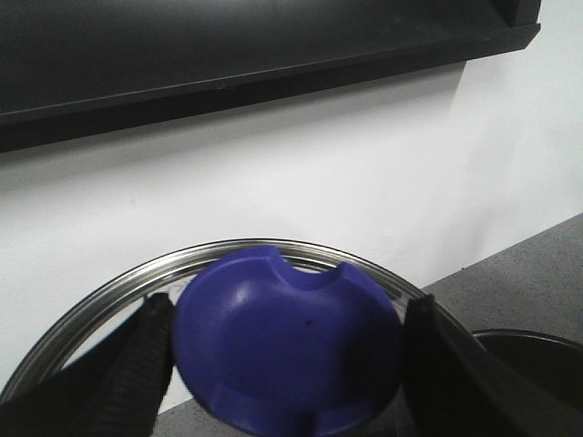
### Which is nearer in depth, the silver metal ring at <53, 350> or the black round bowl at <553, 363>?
the silver metal ring

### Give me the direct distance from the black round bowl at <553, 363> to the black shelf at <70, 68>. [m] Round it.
0.42 m

